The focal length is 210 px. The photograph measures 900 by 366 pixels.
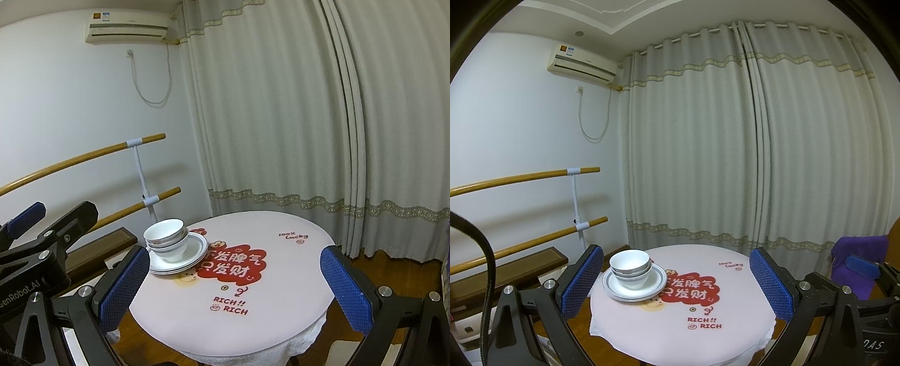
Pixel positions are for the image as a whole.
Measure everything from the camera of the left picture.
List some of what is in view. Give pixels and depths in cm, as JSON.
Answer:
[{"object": "small round table", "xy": [287, 288], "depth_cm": 35.1}]

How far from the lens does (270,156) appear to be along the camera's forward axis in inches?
55.26

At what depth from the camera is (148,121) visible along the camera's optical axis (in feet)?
5.52

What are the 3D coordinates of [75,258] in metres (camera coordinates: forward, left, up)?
(1.076, 1.050, -0.511)

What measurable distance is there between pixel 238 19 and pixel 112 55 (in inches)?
42.88

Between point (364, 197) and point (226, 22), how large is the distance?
1519 millimetres

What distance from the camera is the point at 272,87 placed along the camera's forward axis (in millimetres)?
1195

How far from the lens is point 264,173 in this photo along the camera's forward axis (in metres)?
1.51

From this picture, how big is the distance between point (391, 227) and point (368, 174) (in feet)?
1.25

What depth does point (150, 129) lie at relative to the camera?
1703 mm

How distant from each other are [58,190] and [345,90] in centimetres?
194.3

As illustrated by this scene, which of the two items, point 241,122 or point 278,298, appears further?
point 241,122

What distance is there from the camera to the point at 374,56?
2.265 ft

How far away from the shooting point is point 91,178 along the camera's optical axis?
1.34 metres

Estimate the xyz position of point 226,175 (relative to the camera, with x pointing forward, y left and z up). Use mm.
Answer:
(1806, -11, 63)

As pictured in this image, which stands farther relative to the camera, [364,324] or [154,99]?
[154,99]

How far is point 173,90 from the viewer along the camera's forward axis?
181.2 centimetres

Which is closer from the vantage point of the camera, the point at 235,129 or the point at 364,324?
the point at 364,324
